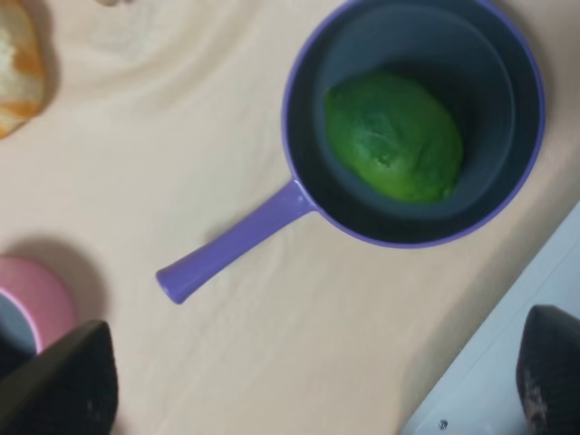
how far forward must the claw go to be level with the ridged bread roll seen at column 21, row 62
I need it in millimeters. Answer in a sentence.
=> The gripper's remaining advance to be level with the ridged bread roll seen at column 21, row 62 is 229 millimeters.
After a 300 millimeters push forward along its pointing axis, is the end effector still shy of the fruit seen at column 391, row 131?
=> no
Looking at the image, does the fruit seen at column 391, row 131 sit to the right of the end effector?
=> yes
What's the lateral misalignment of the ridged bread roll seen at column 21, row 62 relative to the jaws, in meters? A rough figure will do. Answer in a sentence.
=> The left-right offset of the ridged bread roll seen at column 21, row 62 with respect to the end effector is 0.16 meters to the left.
